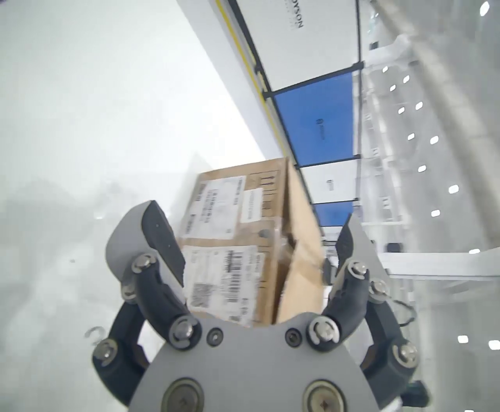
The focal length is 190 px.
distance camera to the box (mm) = 239
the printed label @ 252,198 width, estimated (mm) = 28
